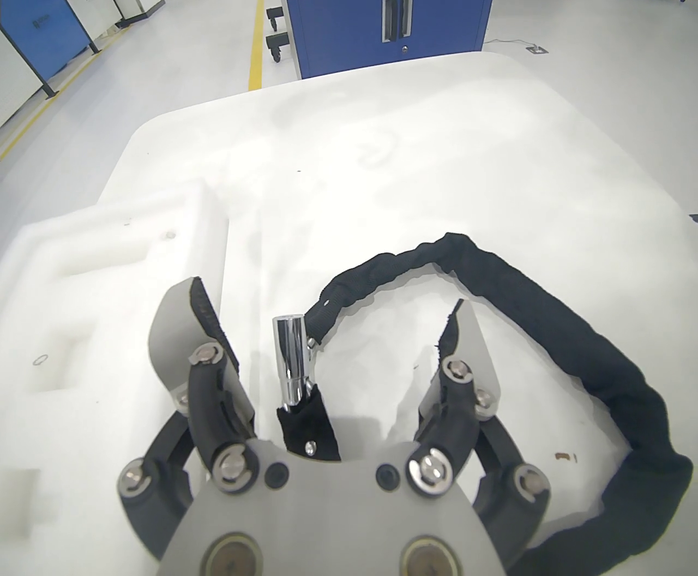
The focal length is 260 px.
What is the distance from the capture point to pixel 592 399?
0.463 ft

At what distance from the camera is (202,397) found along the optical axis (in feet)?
0.25

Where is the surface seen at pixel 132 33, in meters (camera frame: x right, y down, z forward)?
(-3.084, -3.962, 3.538)

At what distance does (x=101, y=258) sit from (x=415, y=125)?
35.0 centimetres

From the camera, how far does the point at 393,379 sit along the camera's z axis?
0.16m

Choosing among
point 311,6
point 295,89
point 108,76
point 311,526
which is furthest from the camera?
point 108,76

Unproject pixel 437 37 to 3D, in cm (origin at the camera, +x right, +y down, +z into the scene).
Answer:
(33.7, -82.9, 79.2)

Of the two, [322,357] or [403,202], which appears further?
[403,202]

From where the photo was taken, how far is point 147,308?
0.17 metres

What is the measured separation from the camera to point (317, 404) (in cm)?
14.0

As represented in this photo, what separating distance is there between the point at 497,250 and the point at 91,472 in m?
0.29

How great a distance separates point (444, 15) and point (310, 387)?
3.755 ft

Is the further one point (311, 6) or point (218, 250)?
point (311, 6)

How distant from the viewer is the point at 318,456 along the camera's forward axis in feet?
0.42

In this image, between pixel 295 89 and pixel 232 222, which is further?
pixel 295 89

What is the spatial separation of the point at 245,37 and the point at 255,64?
2.672ft

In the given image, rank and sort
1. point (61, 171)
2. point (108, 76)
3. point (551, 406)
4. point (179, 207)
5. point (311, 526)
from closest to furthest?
point (311, 526) → point (551, 406) → point (179, 207) → point (61, 171) → point (108, 76)

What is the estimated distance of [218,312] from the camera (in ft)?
0.67

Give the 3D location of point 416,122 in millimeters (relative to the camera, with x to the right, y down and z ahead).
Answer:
(98, -202, 303)

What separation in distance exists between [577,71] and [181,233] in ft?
8.48

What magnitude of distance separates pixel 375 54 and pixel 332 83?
64.0 centimetres

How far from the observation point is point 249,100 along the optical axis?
38.7cm

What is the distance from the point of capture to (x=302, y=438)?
13.4 centimetres
